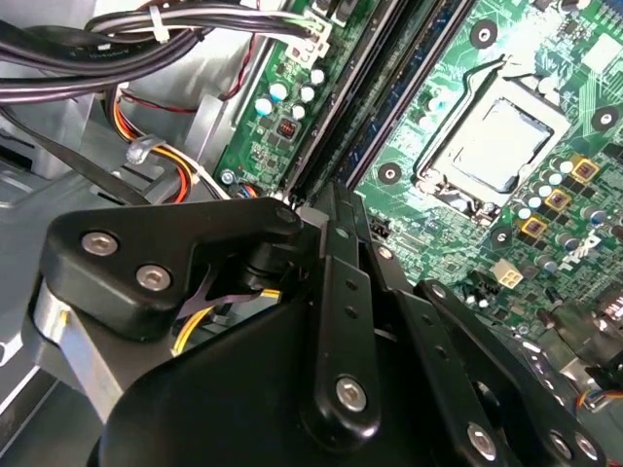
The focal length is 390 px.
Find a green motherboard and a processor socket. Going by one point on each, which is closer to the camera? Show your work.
Green motherboard: pixel (552, 238), depth ≈ 21.6 cm
Processor socket: pixel (500, 130), depth ≈ 18.6 cm
Compare the depths: 18.6 < 21.6
Answer: processor socket
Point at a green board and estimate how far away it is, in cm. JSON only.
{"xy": [438, 243], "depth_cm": 22.1}
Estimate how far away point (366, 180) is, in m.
0.205
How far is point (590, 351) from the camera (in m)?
0.212
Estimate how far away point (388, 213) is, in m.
0.213
